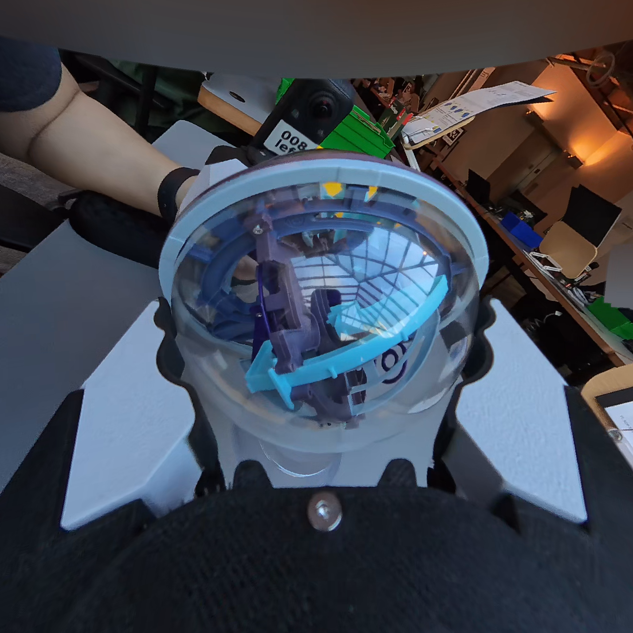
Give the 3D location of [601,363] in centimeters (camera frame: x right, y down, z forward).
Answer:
(160.2, 25.7, 158.5)

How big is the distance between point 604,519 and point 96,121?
455mm

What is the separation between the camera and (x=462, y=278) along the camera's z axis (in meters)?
0.111

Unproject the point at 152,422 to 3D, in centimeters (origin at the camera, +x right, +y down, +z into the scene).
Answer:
(-3.8, 2.5, 7.2)

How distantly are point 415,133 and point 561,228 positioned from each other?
56.53 inches

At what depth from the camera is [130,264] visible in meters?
0.311

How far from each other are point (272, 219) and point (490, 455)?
0.093 metres

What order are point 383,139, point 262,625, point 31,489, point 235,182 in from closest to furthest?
point 262,625 < point 31,489 < point 235,182 < point 383,139

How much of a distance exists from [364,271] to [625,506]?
0.275ft

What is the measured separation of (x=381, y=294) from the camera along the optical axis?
0.348 ft

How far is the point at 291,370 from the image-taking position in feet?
0.344

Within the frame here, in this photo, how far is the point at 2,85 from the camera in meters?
0.261

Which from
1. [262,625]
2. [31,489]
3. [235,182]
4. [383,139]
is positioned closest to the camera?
[262,625]

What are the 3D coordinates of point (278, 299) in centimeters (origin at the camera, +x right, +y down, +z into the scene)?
(-1.4, -0.7, 10.7)

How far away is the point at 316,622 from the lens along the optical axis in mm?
41

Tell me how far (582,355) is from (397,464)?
2.126m

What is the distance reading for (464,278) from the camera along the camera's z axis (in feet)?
0.364

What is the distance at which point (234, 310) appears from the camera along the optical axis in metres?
0.118

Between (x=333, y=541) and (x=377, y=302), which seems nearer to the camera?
(x=333, y=541)

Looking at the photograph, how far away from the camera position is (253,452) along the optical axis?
0.846ft

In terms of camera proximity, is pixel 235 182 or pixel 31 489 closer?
pixel 31 489

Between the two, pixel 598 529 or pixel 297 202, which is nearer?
pixel 598 529

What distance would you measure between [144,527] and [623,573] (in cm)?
8.1
